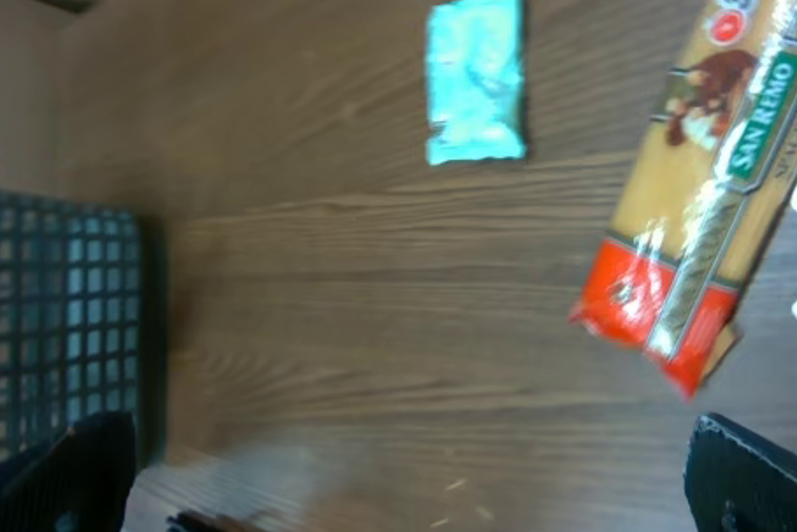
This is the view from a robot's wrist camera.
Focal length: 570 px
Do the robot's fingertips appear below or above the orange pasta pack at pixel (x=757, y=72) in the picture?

Below

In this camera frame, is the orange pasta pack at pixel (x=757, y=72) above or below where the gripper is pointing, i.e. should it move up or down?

Up

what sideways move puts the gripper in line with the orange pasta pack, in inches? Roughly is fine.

7 inches to the right

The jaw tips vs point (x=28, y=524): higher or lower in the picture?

Higher

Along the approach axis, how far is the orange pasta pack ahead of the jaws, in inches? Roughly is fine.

9 inches

